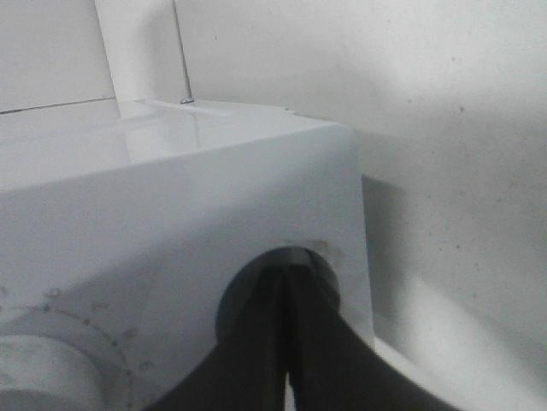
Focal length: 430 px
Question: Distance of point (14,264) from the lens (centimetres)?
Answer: I'd say 8.4 centimetres.

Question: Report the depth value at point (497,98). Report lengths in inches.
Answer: Somewhere near 3.7 inches.

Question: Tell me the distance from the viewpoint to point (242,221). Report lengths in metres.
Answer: Roughly 0.102 metres.

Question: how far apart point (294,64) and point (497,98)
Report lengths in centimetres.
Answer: That's roughly 9.7 centimetres.

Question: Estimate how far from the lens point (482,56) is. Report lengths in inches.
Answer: That's 3.7 inches.

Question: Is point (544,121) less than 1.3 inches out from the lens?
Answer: no

